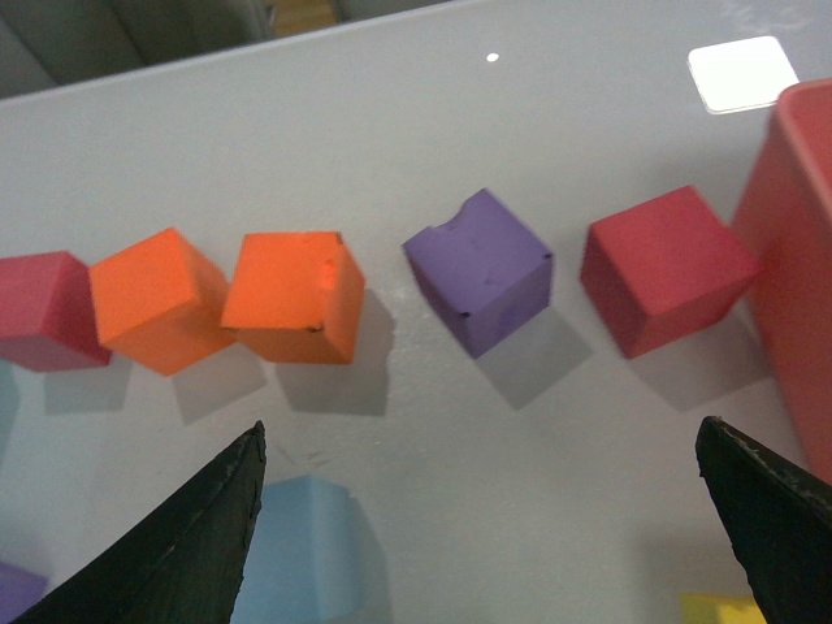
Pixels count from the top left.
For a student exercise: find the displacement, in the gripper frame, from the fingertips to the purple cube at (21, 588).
24.1 cm to the left, 21.9 cm down and 10.6 cm forward, relative to the hand.
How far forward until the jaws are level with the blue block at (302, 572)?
6.0 cm.
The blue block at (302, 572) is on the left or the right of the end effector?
Left, judging by the image.
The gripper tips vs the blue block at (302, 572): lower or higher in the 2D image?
In the 2D image, the gripper tips appear higher than the blue block at (302, 572).
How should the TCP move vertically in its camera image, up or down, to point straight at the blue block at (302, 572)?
Down in the wrist-cam view.
